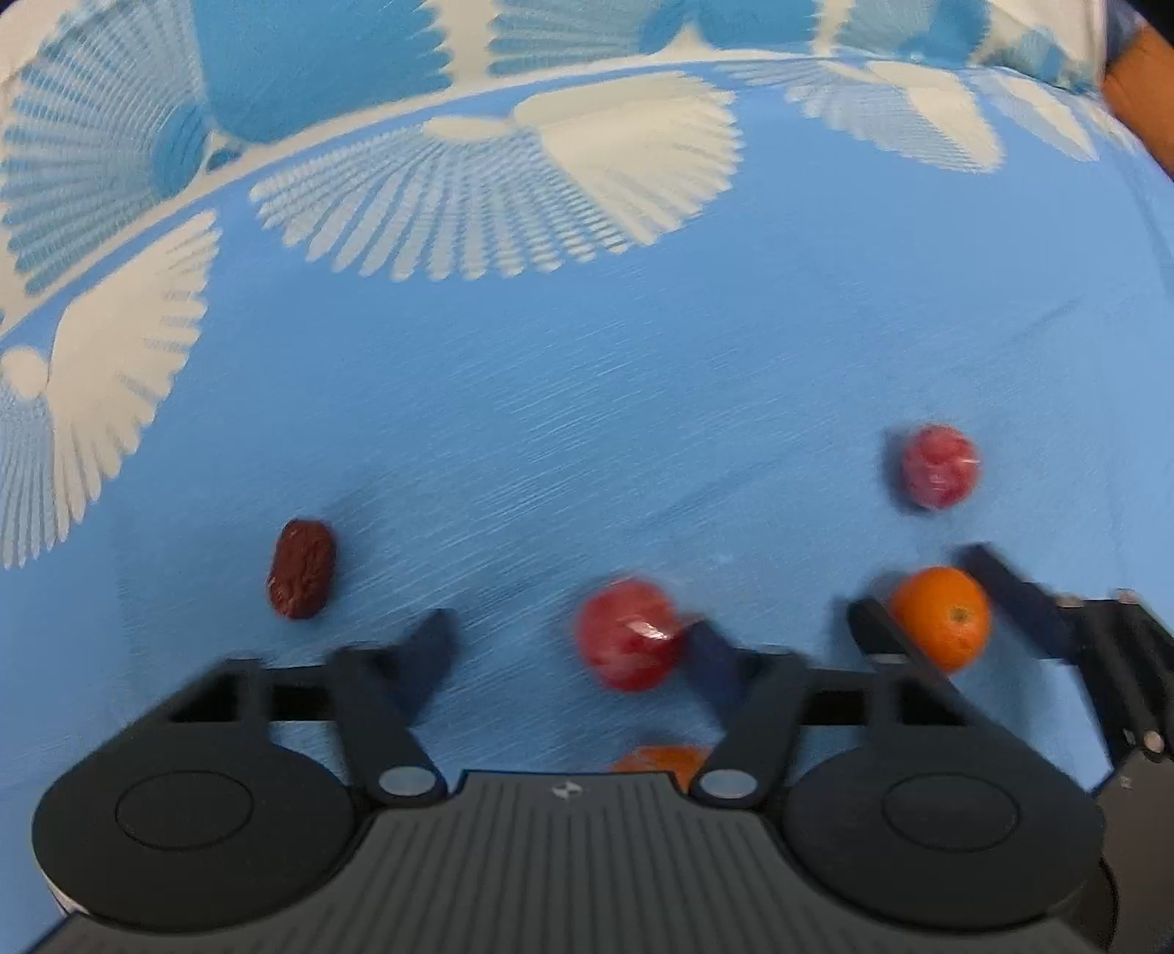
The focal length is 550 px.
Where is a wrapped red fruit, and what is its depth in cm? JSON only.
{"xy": [628, 643], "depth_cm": 13.7}
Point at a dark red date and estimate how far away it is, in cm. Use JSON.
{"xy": [302, 567], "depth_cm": 15.1}
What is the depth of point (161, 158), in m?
0.181
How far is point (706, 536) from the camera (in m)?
0.167
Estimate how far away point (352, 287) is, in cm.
20.5
